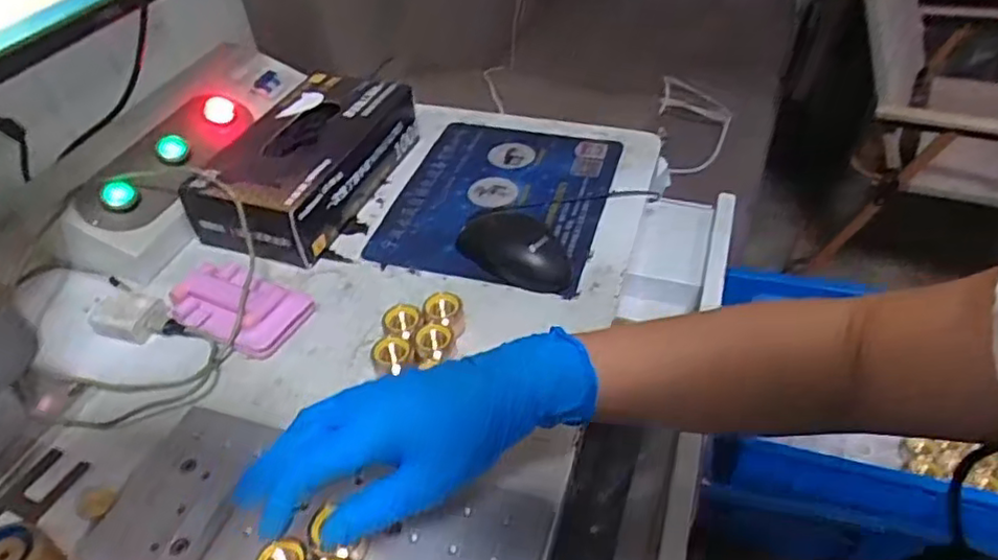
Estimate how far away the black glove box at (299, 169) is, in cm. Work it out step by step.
Opposite edges: (225, 249), (402, 83)
Real size ≈ 23.7 cm
Size in pixels = √((402 - 225)² + (249 - 83)²) = 243 px
Focal length ≈ 680 px
Distance = focal length × real size / size in pixels = 680 × 23.7 / 243 = 66.3 cm
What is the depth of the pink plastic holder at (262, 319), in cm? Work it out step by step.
Opposite edges: (182, 281), (293, 333)
Real size ≈ 9.9 cm
Size in pixels = √((293 - 182)² + (333 - 281)²) = 123 px
Distance = focal length × real size / size in pixels = 680 × 9.9 / 123 = 54.7 cm
